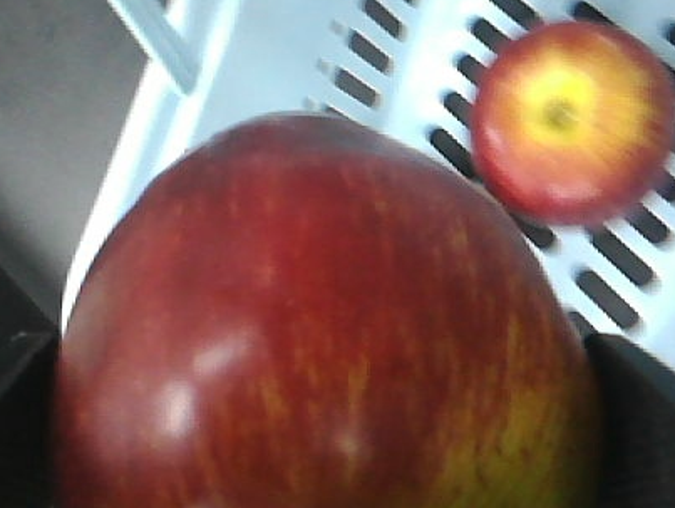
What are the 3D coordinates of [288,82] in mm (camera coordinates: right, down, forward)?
(-18, -64, 311)

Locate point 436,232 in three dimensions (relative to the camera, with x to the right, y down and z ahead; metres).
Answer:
(0.012, -0.003, 0.102)

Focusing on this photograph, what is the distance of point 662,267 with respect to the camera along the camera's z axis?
1.142 ft

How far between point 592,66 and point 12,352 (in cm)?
24.9

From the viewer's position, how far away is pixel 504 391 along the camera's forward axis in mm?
97

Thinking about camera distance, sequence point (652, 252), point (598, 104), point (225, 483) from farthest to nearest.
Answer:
point (652, 252)
point (598, 104)
point (225, 483)

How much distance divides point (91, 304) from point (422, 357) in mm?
41

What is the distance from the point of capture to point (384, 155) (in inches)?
4.30

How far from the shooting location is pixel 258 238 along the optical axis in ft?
0.316

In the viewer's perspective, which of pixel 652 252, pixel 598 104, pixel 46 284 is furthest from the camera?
pixel 46 284

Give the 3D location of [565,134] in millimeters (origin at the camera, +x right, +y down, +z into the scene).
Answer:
(82, -43, 304)

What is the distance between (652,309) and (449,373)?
0.276m

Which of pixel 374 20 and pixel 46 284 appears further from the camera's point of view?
pixel 46 284

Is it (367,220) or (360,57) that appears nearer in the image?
(367,220)

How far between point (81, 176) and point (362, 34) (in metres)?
0.195

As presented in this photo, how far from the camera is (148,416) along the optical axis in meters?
0.091

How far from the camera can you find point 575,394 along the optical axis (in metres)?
0.106

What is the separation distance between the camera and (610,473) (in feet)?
0.376

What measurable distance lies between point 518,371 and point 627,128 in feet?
0.726

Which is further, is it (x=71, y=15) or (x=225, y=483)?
(x=71, y=15)

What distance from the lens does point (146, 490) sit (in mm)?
91

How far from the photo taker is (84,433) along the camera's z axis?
9.6 cm
